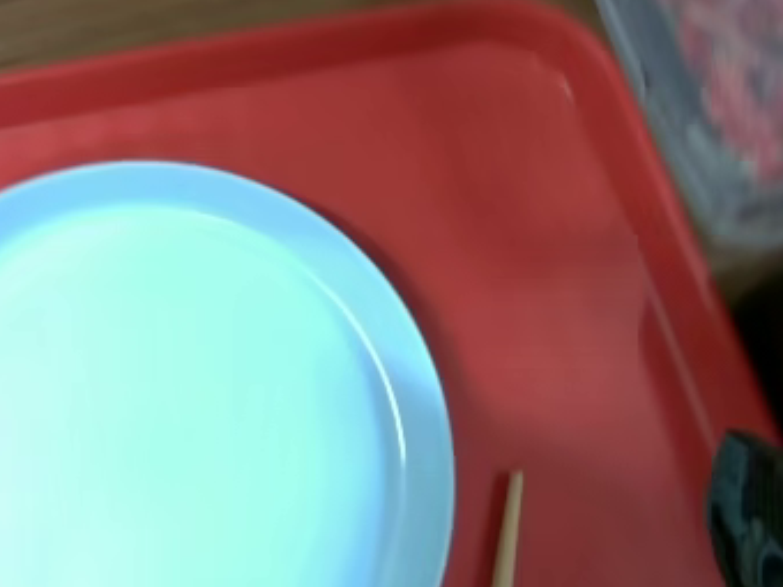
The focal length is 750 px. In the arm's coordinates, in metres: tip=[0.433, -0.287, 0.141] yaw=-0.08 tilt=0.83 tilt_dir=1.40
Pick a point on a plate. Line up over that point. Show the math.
Plate: pixel (116, 394)
Going straight down, the gripper lands at: (293, 489)
Error right in the picture ≈ -0.055 m
Error up in the picture ≈ 0.027 m
Picture right, in the arm's axes = (cos(yaw), sin(yaw)) = (cos(-0.08), sin(-0.08)) = (0.997, -0.080)
Picture up, in the arm's axes = (-sin(yaw), cos(yaw)) = (0.080, 0.997)
Move = error right × picture right + error up × picture up = -0.055 × (0.997, -0.080) + 0.027 × (0.080, 0.997) = (-0.053, 0.031) m
New position = tip + move = (0.433, -0.287) + (-0.053, 0.031) = (0.380, -0.256) m
Length of the move = √((-0.053)² + 0.031²) = 0.061 m
Already lined up (within 0.02 m)? 0.061 ≥ 0.02, so no
